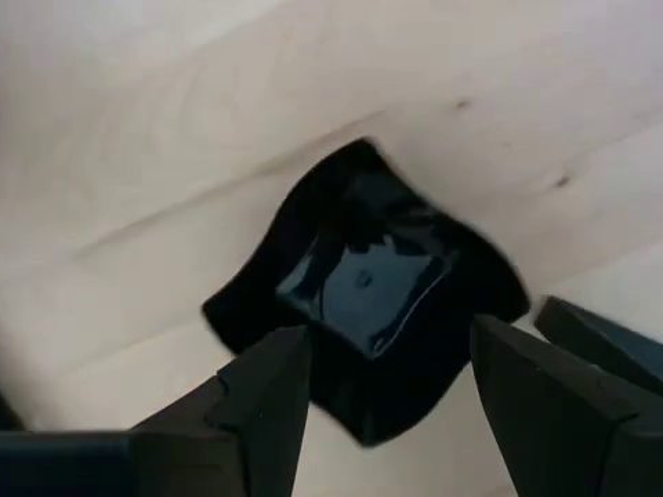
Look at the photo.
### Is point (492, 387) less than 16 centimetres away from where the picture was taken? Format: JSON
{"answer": true}

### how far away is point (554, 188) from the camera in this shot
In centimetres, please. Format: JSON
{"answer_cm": 16.2}

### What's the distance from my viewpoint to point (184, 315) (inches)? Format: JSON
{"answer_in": 7.2}

